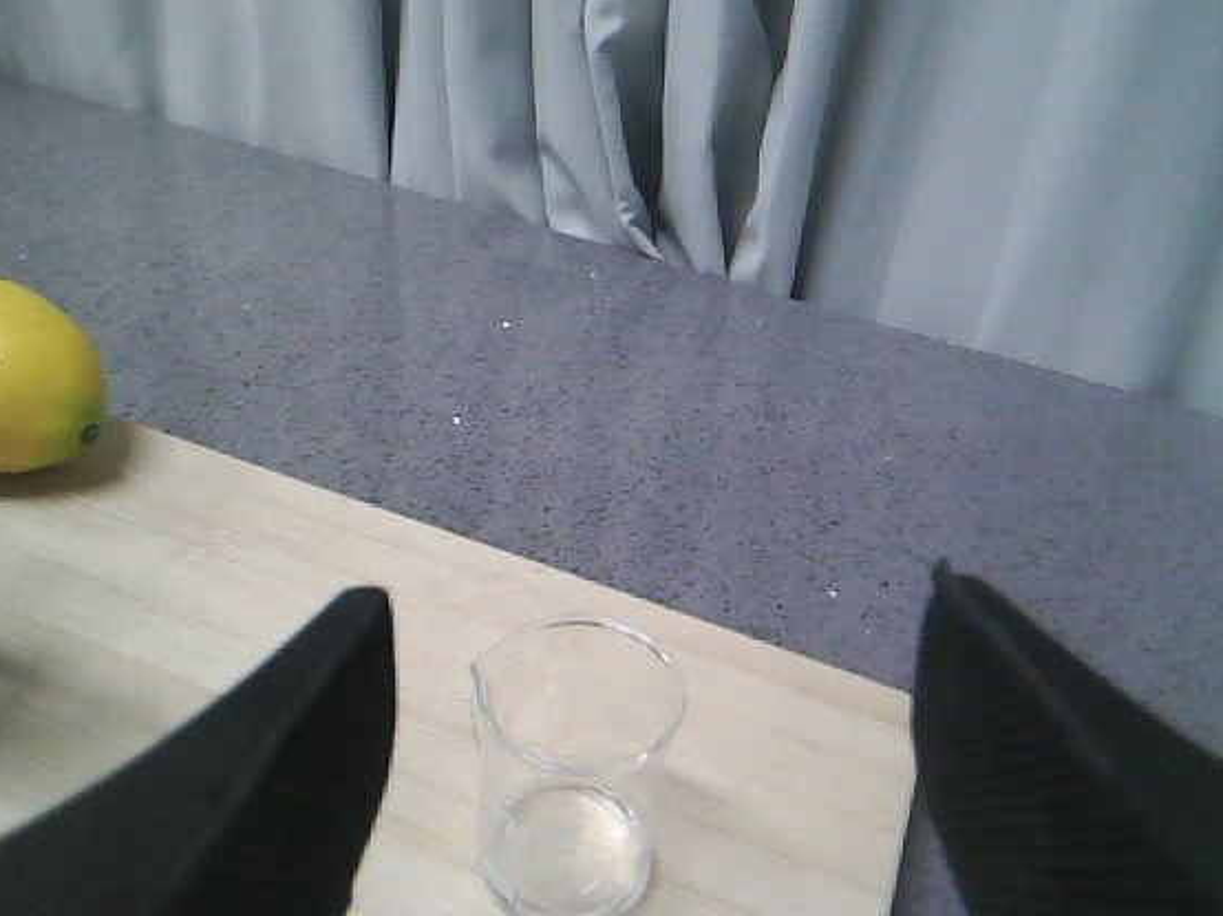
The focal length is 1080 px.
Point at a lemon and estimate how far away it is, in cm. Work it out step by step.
Position in the image: (29, 363)
Edges: (32, 292), (32, 469)
Span in the image = 469 - 292 = 177 px
Actual span: about 6.2 cm
Distance = focal length * actual span / span in the image = 1080 * 6.2 / 177 = 37.8 cm
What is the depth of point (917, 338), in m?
0.632
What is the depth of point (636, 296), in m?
0.632
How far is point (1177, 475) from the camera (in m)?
0.535
